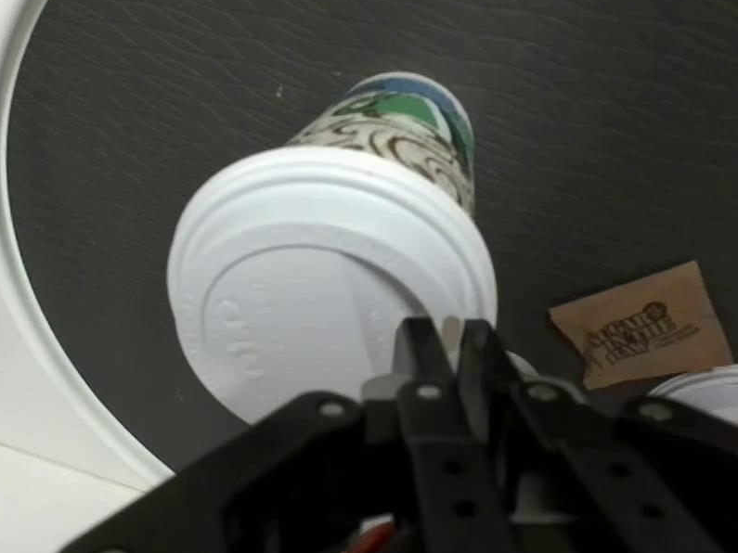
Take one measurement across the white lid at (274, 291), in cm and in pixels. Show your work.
Real span ~ 8.0 cm
Edge pixels: (181, 343), (446, 196)
Span in the image = sqrt((446 - 181)**2 + (343 - 196)**2) = 303 px
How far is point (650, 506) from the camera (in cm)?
9.0
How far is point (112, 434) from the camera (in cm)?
45.3
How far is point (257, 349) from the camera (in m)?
0.18
